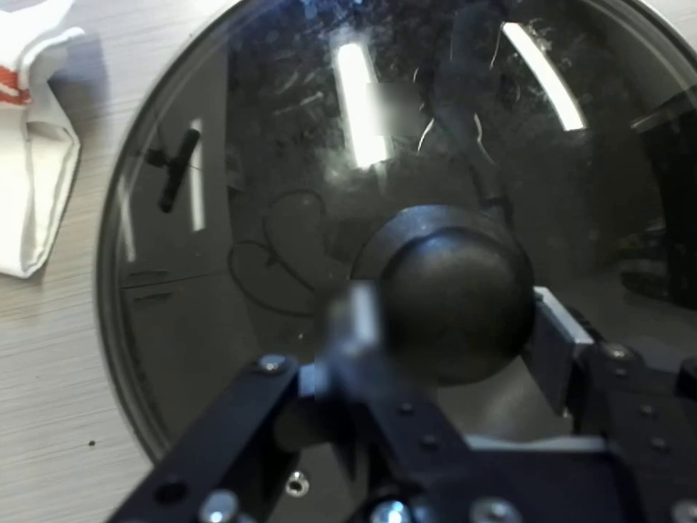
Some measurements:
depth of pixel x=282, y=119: 0.21 m
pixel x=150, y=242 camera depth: 0.21 m
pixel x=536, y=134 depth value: 0.21 m
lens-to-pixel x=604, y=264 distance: 0.21 m
